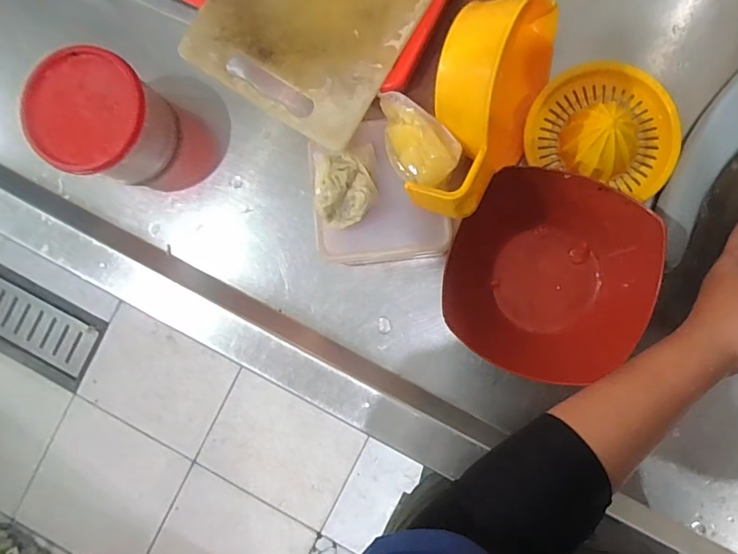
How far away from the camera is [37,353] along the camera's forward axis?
173.8cm

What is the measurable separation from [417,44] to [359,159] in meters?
0.102

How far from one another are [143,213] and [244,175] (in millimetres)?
111

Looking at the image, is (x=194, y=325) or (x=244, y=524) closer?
(x=194, y=325)

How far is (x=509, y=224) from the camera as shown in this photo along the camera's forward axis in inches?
16.66

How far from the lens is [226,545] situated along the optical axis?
1567 mm

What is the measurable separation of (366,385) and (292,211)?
0.190 m

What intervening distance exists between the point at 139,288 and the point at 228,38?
9.92 inches

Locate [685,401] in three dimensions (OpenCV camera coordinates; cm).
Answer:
(20.1, 7.9, 28.0)

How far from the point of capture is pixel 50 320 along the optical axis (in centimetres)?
186.6

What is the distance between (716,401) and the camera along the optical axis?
40.0cm

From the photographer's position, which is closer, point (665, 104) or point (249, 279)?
point (665, 104)

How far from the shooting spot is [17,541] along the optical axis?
1.790m

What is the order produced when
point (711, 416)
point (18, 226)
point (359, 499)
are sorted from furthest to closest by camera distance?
point (359, 499) → point (18, 226) → point (711, 416)

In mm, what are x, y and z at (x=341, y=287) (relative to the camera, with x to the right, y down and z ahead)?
(-24, 11, 489)

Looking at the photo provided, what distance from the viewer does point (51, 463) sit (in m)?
1.878

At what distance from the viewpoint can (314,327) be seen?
49.1 cm

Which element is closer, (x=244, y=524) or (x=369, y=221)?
(x=369, y=221)

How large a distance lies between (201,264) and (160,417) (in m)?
1.218

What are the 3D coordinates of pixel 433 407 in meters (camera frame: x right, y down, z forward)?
(0.062, 0.124, 0.452)

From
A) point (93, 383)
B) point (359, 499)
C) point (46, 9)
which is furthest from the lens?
point (93, 383)

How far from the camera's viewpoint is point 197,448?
1.550 metres

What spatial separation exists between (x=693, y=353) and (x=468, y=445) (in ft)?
0.693
